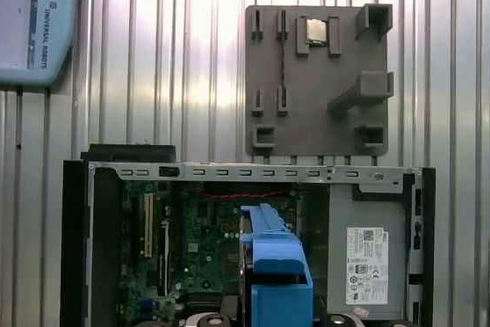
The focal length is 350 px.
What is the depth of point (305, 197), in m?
0.479
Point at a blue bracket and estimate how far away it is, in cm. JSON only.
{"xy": [281, 306], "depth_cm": 11.6}
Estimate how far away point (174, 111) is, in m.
0.507
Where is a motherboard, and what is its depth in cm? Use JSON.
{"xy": [198, 233], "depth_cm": 48.7}
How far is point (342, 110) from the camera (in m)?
0.486
